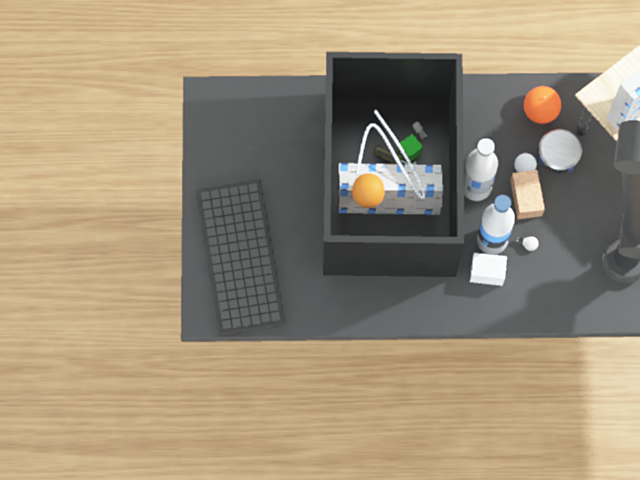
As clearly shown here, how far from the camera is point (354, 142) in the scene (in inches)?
157.84

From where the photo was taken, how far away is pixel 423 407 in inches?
182.17

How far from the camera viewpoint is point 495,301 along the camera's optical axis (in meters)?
3.915

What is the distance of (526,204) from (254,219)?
53.3cm

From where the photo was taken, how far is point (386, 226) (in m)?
3.957

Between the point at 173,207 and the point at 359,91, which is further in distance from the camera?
the point at 173,207

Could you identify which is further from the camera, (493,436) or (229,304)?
(493,436)

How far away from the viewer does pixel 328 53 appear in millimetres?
3832

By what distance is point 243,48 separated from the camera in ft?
16.051

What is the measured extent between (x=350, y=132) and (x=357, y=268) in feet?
0.988

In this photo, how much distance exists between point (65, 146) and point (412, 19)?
0.899m

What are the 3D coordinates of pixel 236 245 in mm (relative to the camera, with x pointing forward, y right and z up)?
(3929, -163, -11)

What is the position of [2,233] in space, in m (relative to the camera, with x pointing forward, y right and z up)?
(4.749, -0.750, 0.015)

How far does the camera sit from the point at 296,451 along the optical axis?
4595 millimetres

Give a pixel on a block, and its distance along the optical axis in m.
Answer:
[488, 269], 3.883 m

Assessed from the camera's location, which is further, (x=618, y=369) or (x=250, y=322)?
(x=618, y=369)

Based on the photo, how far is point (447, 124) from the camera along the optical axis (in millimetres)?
4021

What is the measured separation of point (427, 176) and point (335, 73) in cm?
27.3
